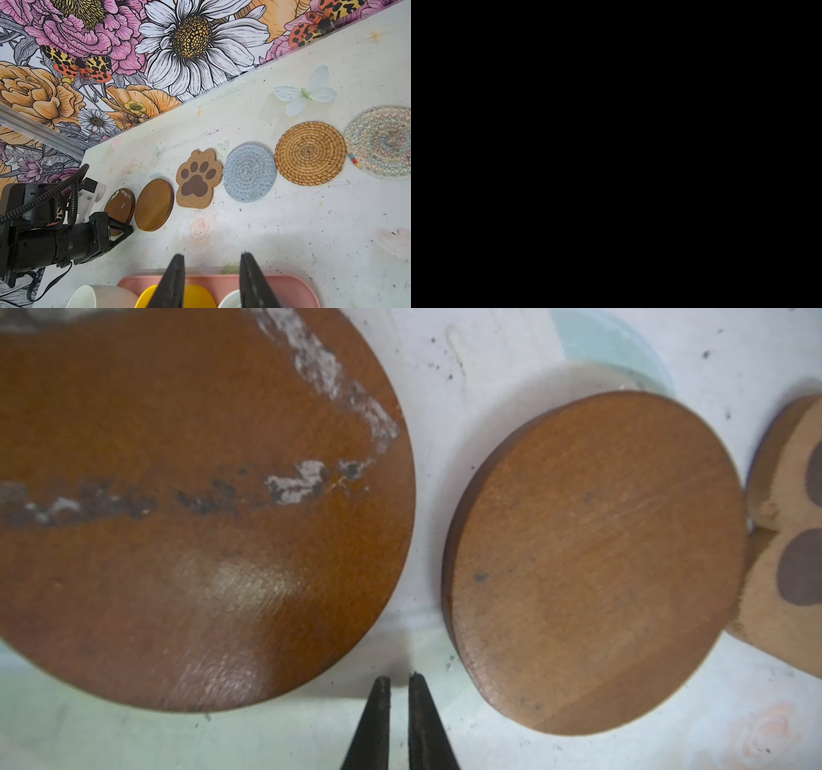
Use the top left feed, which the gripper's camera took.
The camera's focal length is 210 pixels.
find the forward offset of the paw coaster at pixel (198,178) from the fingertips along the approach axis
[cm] About 30.4 cm.
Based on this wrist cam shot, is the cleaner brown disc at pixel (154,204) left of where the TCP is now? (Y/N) Y.
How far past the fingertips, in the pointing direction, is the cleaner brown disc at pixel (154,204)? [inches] About 12.1 in.
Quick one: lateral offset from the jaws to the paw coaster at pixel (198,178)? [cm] 2.1 cm to the left.
